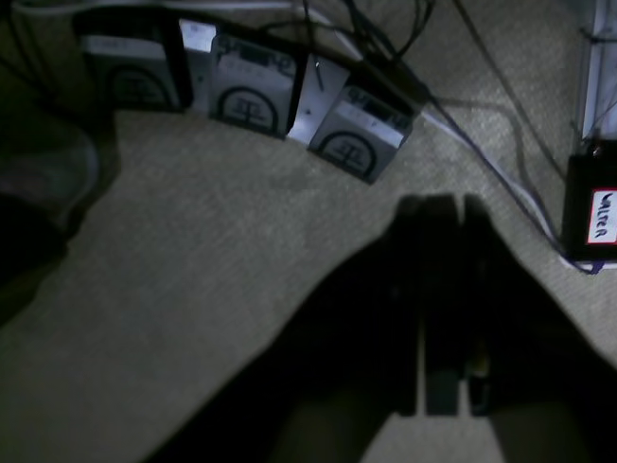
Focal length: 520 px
[request] Work out whether the red-labelled black box seen at (612,206) or the spot at (472,448) is the more distant one.
[reply] I'd go with the spot at (472,448).
[request] Of the two, the spot at (301,8) and the spot at (599,97), which is closest to the camera?
[reply] the spot at (599,97)
[request] between the spot at (67,389) and the spot at (171,293) which is further from camera
[reply] Farther: the spot at (67,389)
[request] What's the camera's distance to the spot at (142,198)? Round it.
[reply] The spot at (142,198) sits about 0.82 metres away.
